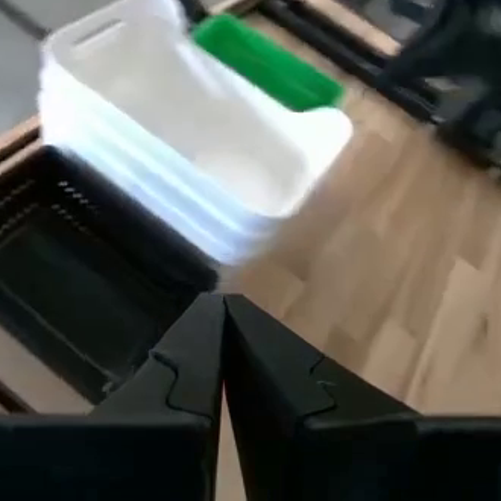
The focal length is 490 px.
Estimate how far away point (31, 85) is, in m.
1.687
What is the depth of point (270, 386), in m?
0.069
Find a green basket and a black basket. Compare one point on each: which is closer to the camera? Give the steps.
Green basket: pixel (305, 90), depth ≈ 52.4 cm
Black basket: pixel (110, 275), depth ≈ 38.0 cm
Comparison: 38.0 < 52.4
Closer to the camera: black basket
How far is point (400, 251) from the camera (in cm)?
55.5
